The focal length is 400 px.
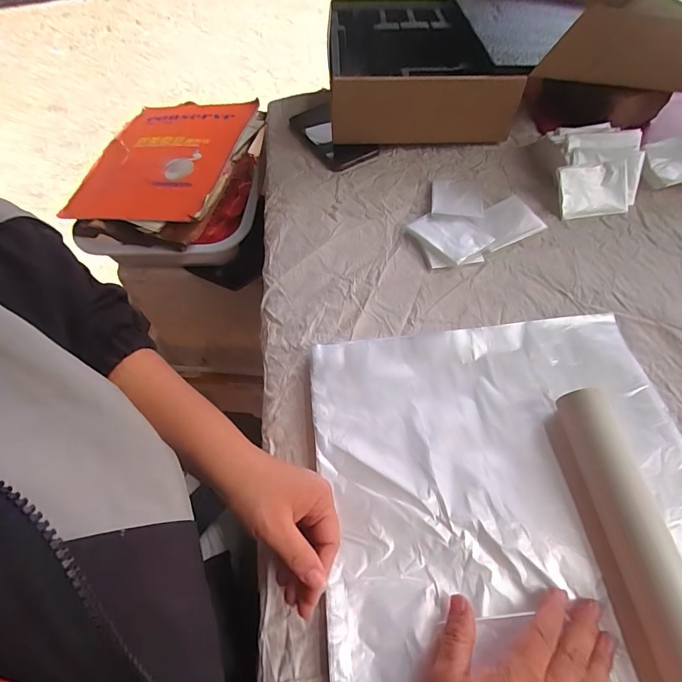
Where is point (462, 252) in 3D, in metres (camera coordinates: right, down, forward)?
(0.139, -0.102, 0.464)

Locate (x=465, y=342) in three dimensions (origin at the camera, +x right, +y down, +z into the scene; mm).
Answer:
(123, 2, 398)

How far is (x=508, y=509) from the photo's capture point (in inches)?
12.77

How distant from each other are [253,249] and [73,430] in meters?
0.491

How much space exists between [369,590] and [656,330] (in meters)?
0.380

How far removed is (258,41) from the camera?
6.145 ft

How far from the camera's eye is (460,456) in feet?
1.145

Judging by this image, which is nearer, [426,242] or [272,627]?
[272,627]

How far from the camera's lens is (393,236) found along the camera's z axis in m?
0.503

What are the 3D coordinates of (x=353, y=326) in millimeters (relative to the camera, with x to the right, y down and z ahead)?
(13, -16, 434)

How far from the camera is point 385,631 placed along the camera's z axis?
28.5 centimetres

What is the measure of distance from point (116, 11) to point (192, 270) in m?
2.290

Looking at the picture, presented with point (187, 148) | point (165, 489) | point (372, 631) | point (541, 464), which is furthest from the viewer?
point (187, 148)

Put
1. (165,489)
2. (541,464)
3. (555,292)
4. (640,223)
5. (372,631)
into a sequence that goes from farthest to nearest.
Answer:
(640,223) > (555,292) > (541,464) > (372,631) > (165,489)

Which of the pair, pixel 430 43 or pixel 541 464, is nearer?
pixel 541 464

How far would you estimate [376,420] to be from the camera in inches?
14.42

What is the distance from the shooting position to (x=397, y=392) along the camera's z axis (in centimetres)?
38.3

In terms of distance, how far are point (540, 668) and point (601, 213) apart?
0.481 m

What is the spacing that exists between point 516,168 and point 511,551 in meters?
0.489

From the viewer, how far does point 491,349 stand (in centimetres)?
39.7

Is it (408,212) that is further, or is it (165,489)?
(408,212)

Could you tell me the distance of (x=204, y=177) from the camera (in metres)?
0.617

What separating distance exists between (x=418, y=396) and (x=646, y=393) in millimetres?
205
